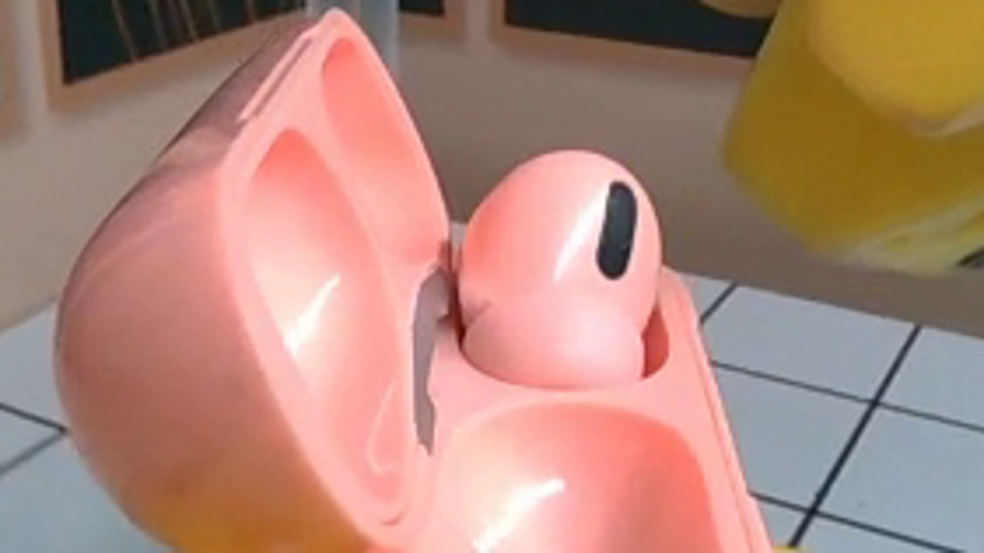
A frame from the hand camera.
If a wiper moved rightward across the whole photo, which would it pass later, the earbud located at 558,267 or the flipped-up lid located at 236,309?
The earbud.
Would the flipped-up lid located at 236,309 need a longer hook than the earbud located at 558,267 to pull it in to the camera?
No.
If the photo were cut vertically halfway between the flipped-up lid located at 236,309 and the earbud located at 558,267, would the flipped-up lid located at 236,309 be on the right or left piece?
Left.
